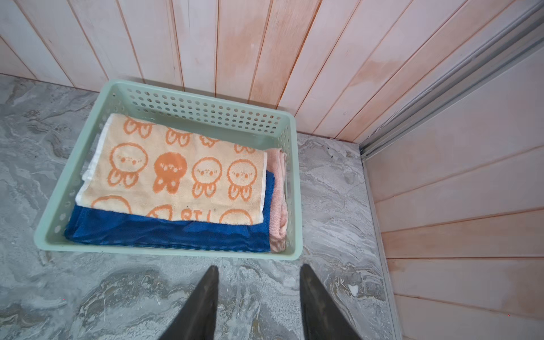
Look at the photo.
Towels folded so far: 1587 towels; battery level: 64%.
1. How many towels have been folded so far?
So far, 1587 towels have been folded.
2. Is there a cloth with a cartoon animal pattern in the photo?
Yes, a cloth with a cartoon animal pattern is in view.
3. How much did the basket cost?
I can't tell what the basket cost from the photo.
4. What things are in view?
A pale green basket, a patterned cream cloth, a blue cloth, a pink cloth and dark gripper fingers.
5. If I'm looking through this camera, how far away is the pale green basket @ (206, 98) (cm)?
Roughly 34.7 cm
6. How far is the blue towel @ (165, 233) away from the pale green basket @ (206, 98) (cm)?
Roughly 22.3 cm
7. If I'm looking through this camera, how far away is the blue towel @ (165, 233) (cm)?
Roughly 28.9 cm
